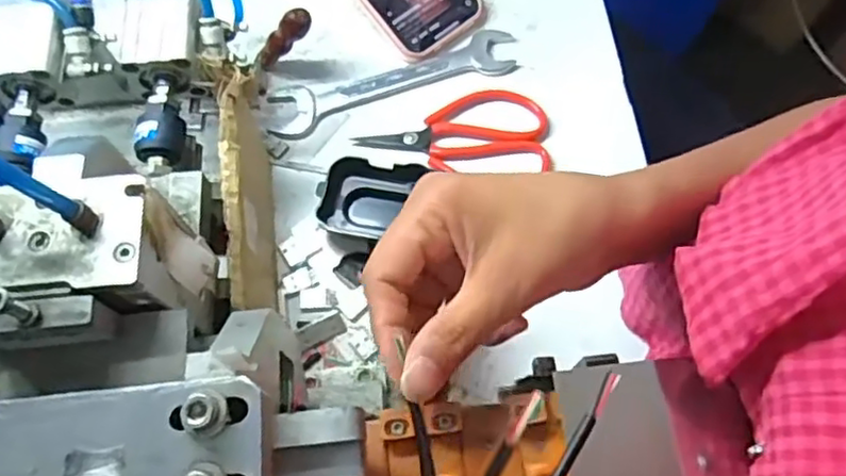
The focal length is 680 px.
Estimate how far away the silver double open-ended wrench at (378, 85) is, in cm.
48.6
